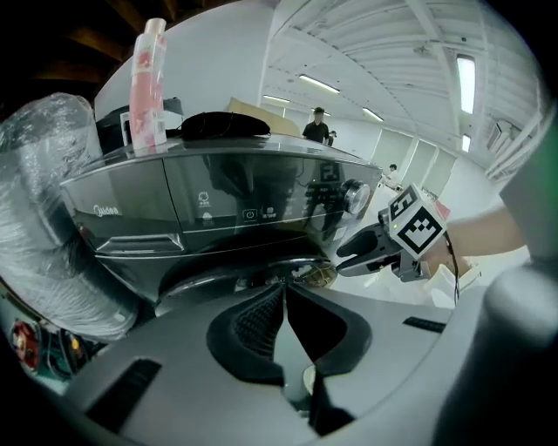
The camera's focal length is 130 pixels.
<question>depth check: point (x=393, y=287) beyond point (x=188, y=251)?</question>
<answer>yes</answer>
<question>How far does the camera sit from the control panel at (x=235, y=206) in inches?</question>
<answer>5.8 inches</answer>
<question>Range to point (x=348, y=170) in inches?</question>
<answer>7.4 inches</answer>
